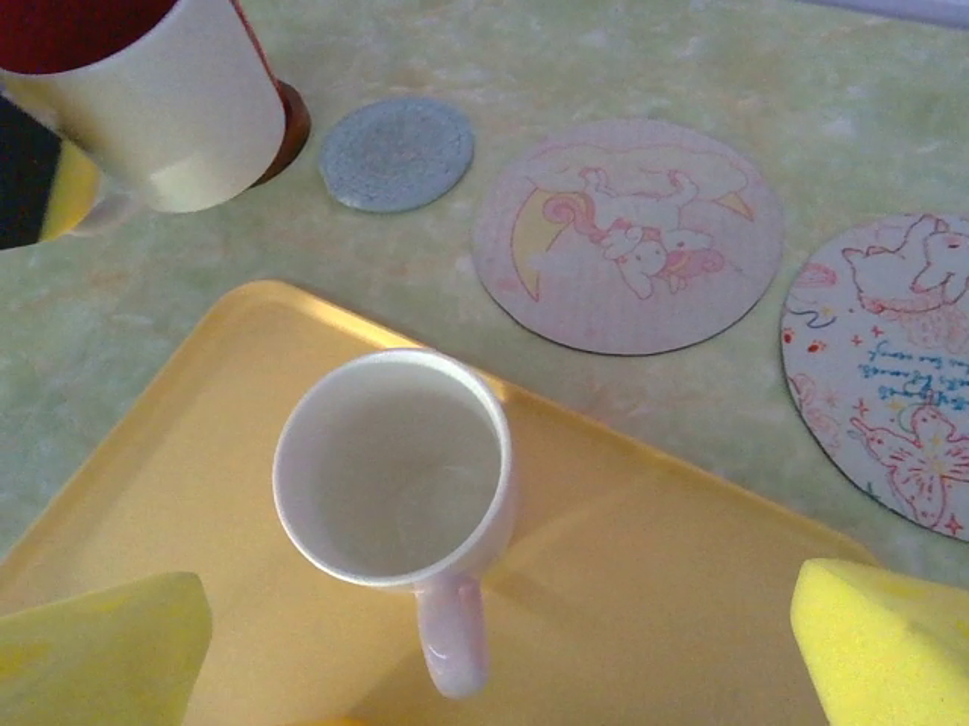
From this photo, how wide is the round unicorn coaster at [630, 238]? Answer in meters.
0.179 metres

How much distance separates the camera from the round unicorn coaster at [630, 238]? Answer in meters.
0.349 metres

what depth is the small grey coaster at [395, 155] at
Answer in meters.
0.402 metres

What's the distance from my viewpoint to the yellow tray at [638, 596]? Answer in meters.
0.259 metres

